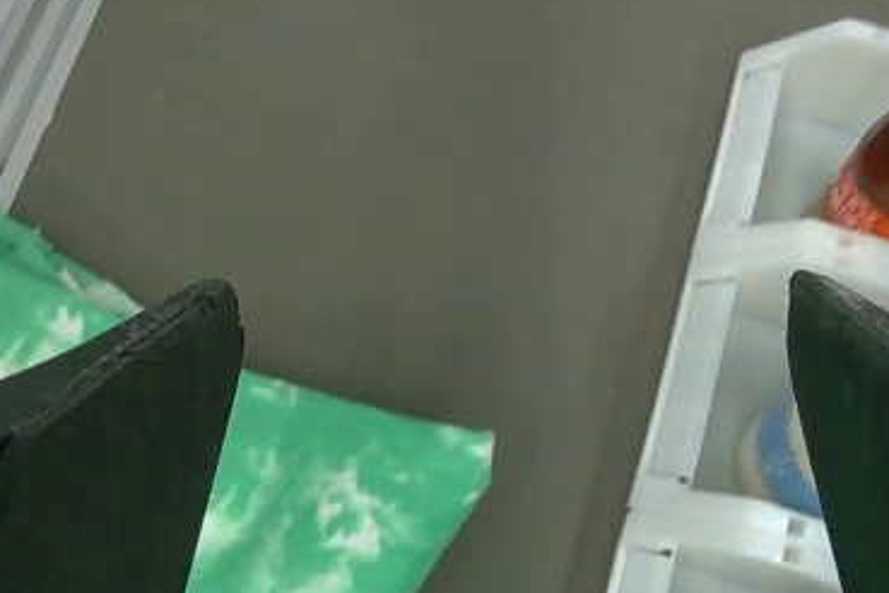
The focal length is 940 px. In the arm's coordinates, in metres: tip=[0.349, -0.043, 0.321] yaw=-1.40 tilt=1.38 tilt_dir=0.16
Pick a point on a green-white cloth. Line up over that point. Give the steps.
Green-white cloth: at (324, 514)
Going straight down, the gripper lands at: (481, 557)
Offset right in the picture: about -0.063 m
Offset up in the picture: about 0.010 m
Picture right, in the arm's axes = (cos(yaw), sin(yaw)) = (cos(-1.40), sin(-1.40)) = (0.170, -0.985)
Picture up, in the arm's axes = (-sin(yaw), cos(yaw)) = (0.985, 0.170)
Move = offset right * picture right + offset up * picture up = -0.063 * (0.170, -0.985) + 0.010 * (0.985, 0.170) = (-0.001, 0.064) m
Goal = tip + move = (0.349, -0.043) + (-0.001, 0.064) = (0.348, 0.021) m
Length of the move = sqrt((-0.001)^2 + 0.064^2) = 0.064 m
Already lined up (within 0.02 m)? 0.064 >= 0.02, so no
